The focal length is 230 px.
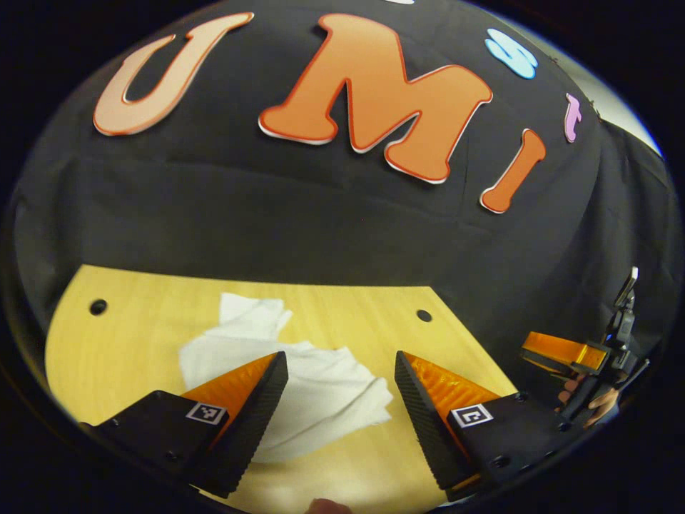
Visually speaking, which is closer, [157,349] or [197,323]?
[157,349]

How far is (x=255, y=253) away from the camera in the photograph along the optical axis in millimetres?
466

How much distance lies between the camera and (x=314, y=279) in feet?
1.912

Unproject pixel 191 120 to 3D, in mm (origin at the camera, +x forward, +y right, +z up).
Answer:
(235, -235, 246)

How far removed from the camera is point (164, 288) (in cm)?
41.1

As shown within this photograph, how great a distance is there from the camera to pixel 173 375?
26.3cm

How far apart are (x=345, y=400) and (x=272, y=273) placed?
35.7 cm

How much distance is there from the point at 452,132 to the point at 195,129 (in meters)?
0.440

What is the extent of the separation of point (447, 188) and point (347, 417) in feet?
1.750

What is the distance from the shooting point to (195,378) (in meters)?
0.267

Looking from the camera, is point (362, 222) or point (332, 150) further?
point (362, 222)

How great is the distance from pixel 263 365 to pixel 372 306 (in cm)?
49.4

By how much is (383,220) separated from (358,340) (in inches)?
11.96

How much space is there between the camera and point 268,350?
1.229 ft

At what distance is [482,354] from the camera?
0.531 m

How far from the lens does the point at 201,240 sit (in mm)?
403

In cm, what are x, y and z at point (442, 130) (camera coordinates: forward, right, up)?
(31.5, 17.4, 25.3)

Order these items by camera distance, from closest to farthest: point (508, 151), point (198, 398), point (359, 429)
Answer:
point (198, 398), point (359, 429), point (508, 151)

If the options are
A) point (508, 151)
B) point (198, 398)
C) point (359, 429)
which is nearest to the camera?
point (198, 398)

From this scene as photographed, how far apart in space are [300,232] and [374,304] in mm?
307

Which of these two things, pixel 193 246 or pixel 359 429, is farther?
pixel 193 246

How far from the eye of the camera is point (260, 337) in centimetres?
39.9

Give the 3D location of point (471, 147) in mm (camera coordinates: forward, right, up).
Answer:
(363, 263, 256)
